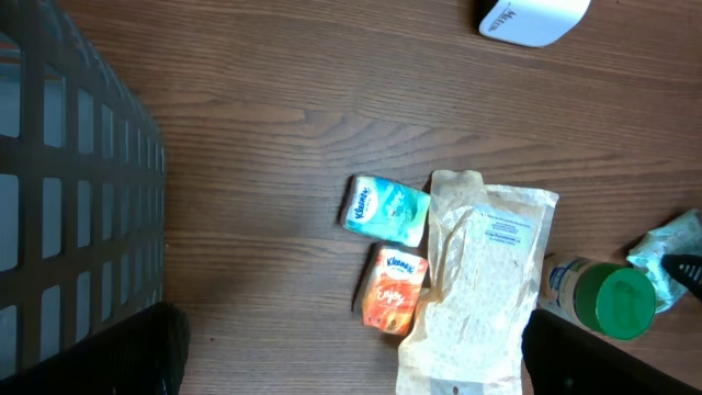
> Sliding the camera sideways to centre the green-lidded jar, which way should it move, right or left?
right
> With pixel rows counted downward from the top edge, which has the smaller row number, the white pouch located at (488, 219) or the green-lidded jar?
the white pouch
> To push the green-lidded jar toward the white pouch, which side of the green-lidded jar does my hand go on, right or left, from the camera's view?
right
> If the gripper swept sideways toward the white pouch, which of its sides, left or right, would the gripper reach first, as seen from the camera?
left
